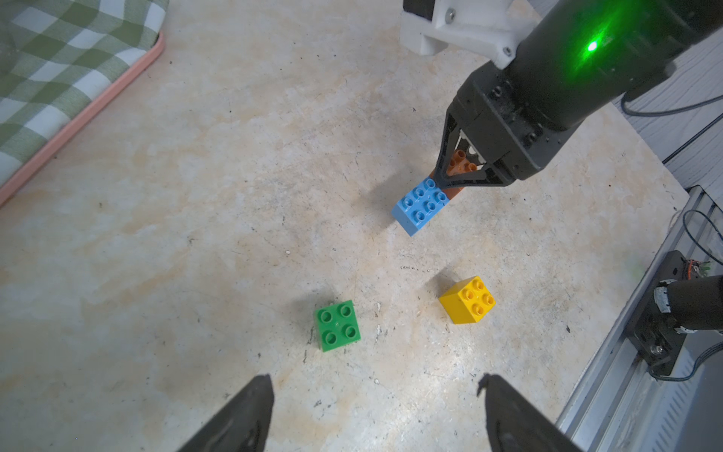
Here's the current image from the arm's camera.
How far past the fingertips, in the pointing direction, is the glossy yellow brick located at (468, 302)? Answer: 5.0 in.
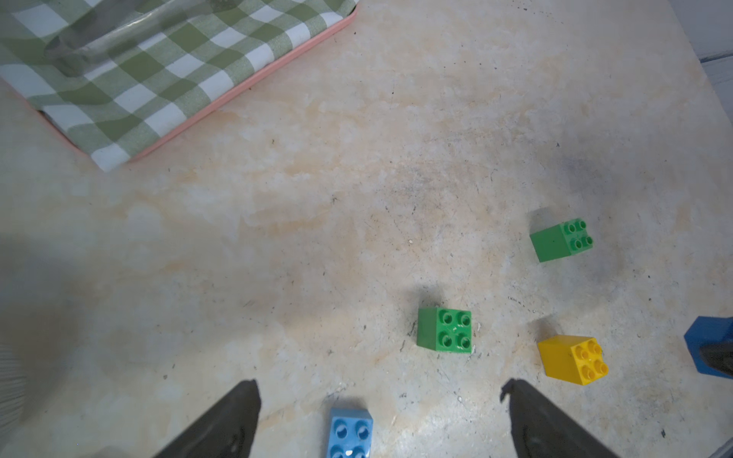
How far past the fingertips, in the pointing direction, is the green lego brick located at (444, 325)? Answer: 3.6 in.
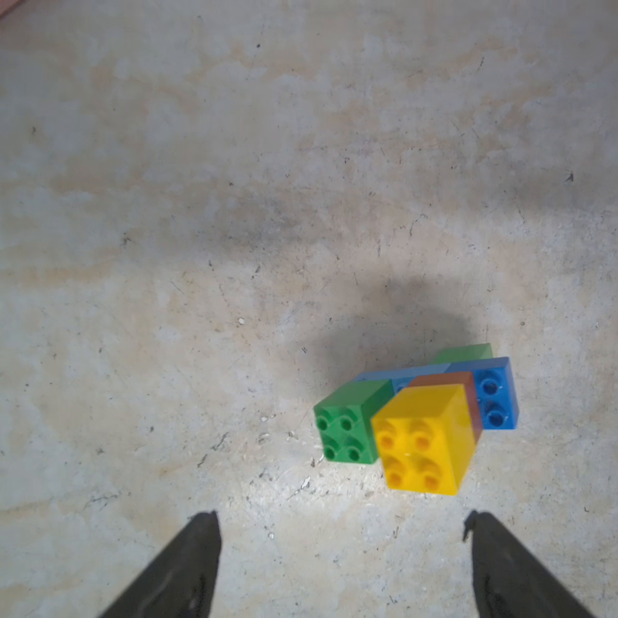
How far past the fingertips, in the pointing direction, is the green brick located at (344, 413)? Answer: 2.7 in.
